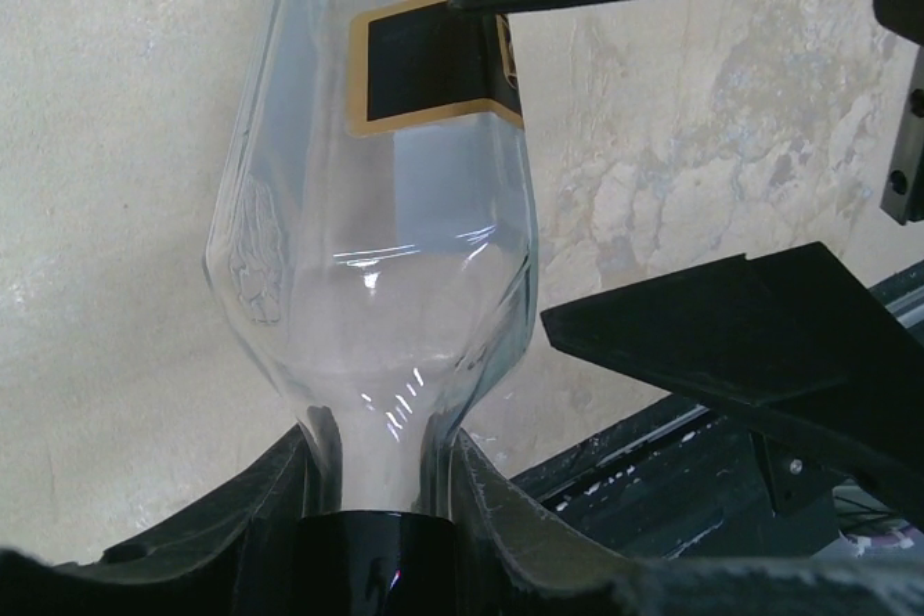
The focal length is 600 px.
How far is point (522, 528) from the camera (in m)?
0.083
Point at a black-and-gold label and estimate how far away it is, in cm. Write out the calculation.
Location: (433, 65)
Opposite edges: (350, 69), (513, 60)
Apparent span = √((513 − 350)² + (69 − 60)²) = 163 px
Physical span ≈ 3.5 cm
Depth = focal length × physical span / apparent span = 600 × 3.5 / 163 = 12.9 cm
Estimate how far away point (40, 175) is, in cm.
22.2
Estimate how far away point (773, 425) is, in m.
0.135
